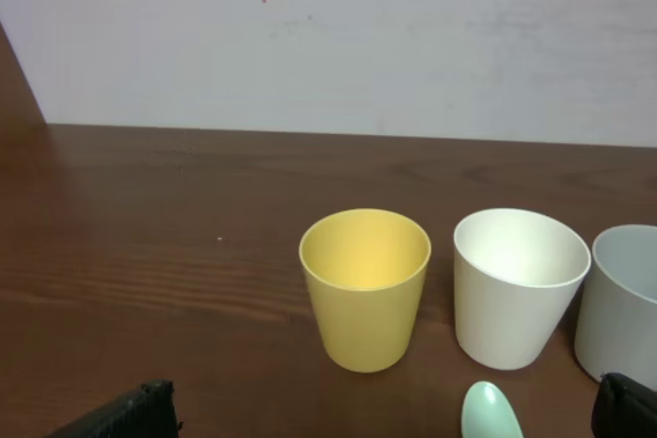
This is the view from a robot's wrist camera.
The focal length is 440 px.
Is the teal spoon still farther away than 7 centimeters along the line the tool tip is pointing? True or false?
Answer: True.
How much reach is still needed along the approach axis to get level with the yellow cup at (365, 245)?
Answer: 19.2 centimeters.
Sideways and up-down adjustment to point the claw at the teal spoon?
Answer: Right 6.4 centimeters; down 12.5 centimeters.
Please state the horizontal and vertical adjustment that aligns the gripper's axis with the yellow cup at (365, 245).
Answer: Left 0.7 centimeters; down 5.7 centimeters.
